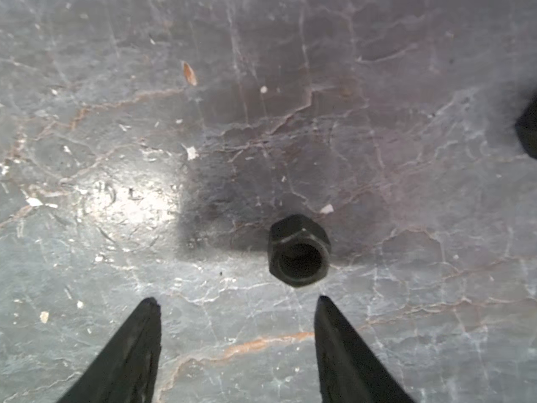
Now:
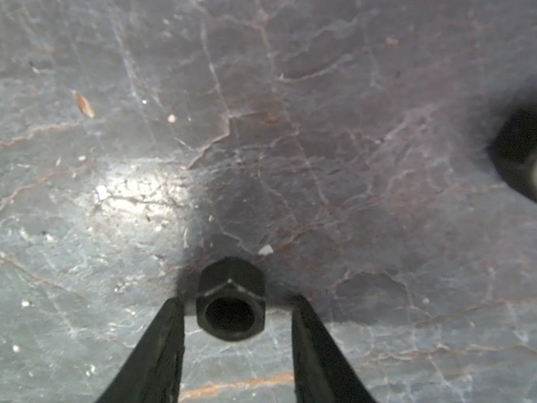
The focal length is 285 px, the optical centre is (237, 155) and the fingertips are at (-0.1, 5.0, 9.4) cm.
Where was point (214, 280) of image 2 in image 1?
[288, 230]
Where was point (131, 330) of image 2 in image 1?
[195, 285]
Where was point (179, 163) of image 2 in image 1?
[264, 129]
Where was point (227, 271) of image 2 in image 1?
[299, 223]
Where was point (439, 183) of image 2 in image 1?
[475, 153]
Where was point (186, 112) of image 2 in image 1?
[276, 85]
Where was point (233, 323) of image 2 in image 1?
[301, 270]
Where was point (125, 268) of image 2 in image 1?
[200, 224]
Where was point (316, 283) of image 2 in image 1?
[366, 240]
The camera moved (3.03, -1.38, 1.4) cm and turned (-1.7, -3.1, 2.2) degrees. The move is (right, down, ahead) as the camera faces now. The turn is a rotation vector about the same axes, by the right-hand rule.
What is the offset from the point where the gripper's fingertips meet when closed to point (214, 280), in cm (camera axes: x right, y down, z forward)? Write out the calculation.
Match in image 1: (288, 230)
Lens distortion: small
With the camera's turn undone = (288, 230) rotated by (1.7, 3.1, -2.2) degrees = (306, 220)
Disparity in x = 306 - 214 = 92 px
Pixels from centre = 306 - 237 = 69 px
Depth = (focal length * move right - pixels from centre * move ahead) / disparity = (285 * 3.03 - 69 * 1.4) / 92 = (863.55 - 96.6) / 92 = 766.95 / 92 = 8.3 cm
Right of the camera: about -0.7 cm
Down from the camera: about 3.4 cm
From the fingertips = (right, down, depth) - fingertips = (-0.7, 3.4, 8.3) - (-0.1, 5.0, 9.4) = (-0.6, -1.6, -1.1) cm
Is that point where the fingertips would close? no
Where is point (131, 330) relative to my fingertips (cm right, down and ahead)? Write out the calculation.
Match in image 1: (195, 285)
Lens distortion: small
With the camera's turn undone = (195, 285) rotated by (1.7, 3.1, -2.2) degrees = (216, 275)
Disparity in x = 216 - 131 = 85 px
Pixels from centre = 216 - 237 = -21 px
Depth = (focal length * move right - pixels from centre * move ahead) / disparity = (285 * 3.03 - (-21) * 1.4) / 85 = (863.55 - (-29.4)) / 85 = 892.95 / 85 = 10.5 cm
Right of the camera: about -3.9 cm
Down from the camera: about 6.0 cm
From the fingertips = (right, down, depth) - fingertips = (-3.9, 6.0, 10.5) - (-0.1, 5.0, 9.4) = (-3.8, 1.0, 1.1) cm
Is that point where the fingertips would close? maybe
